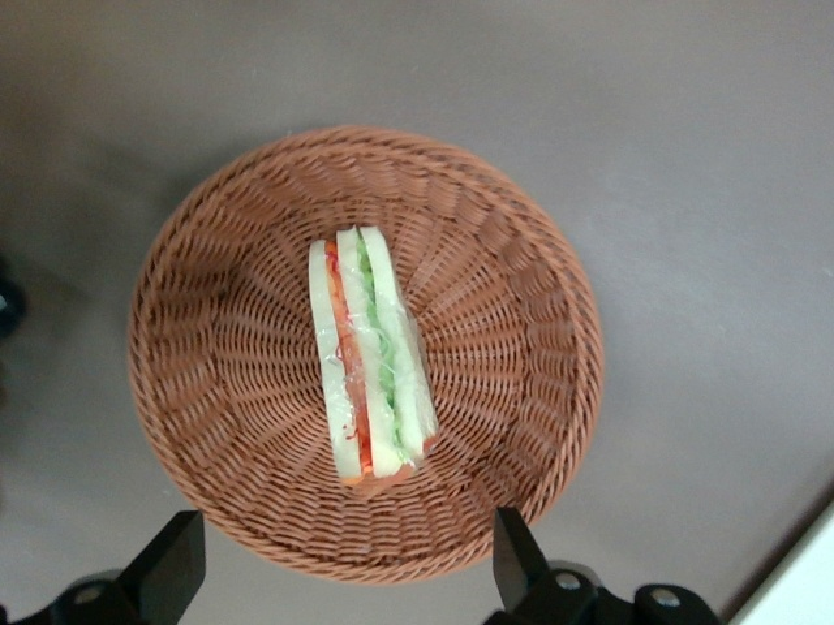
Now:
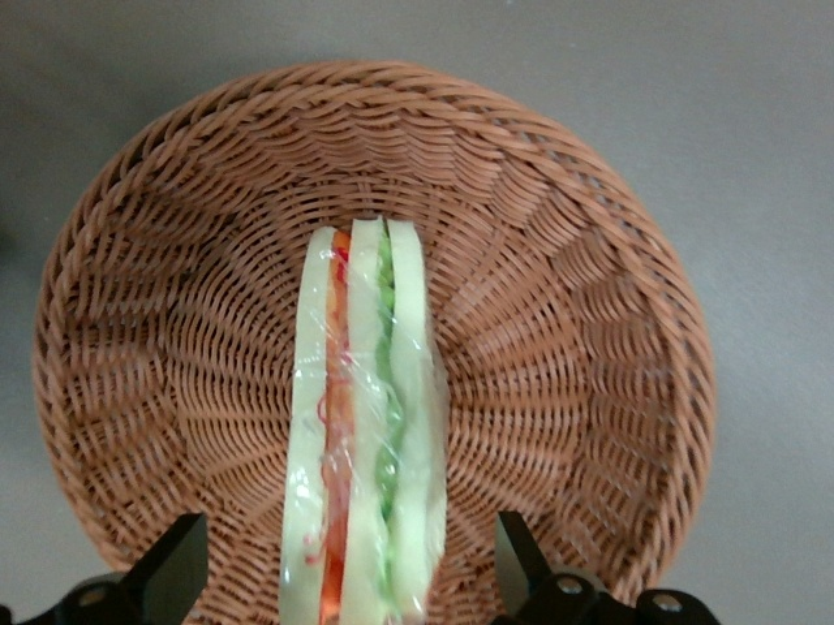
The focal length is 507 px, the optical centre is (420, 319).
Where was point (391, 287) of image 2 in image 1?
[369, 270]
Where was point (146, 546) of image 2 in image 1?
[226, 497]
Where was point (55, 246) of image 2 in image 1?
[136, 285]
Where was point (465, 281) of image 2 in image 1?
[421, 261]
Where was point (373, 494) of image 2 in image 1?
[380, 393]
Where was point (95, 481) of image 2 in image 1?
[183, 453]
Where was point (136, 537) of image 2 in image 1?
[218, 491]
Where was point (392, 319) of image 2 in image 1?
[374, 291]
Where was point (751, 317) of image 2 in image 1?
[624, 251]
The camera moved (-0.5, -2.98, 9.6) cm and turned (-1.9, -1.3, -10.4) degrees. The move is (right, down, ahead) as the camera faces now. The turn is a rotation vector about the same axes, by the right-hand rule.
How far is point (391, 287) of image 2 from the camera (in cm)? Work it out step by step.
In image 1: (369, 270)
Lens distortion: small
With the camera's turn undone = (369, 270) rotated by (1.9, 1.3, 10.4) degrees = (392, 246)
Disparity in y = 246 - 287 = -41 px
Pixels from centre = 246 - 319 = -73 px
Depth = (focal length · move down - pixels from centre · move ahead) / disparity = (507 · (-2.98) - (-73) · 9.6) / (-41) = (-1510.86 - (-700.8)) / (-41) = -810.06 / (-41) = 19.8 cm
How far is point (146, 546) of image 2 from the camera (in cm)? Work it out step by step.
In image 1: (226, 497)
Lens distortion: small
With the camera's turn undone = (226, 497) rotated by (1.9, 1.3, 10.4) degrees = (214, 441)
Disparity in y = 441 - 546 = -105 px
Pixels from centre = 441 - 319 = 122 px
Depth = (focal length · move down - pixels from centre · move ahead) / disparity = (507 · (-2.98) - 122 · 9.6) / (-105) = (-1510.86 - 1171.2) / (-105) = -2682.06 / (-105) = 25.5 cm
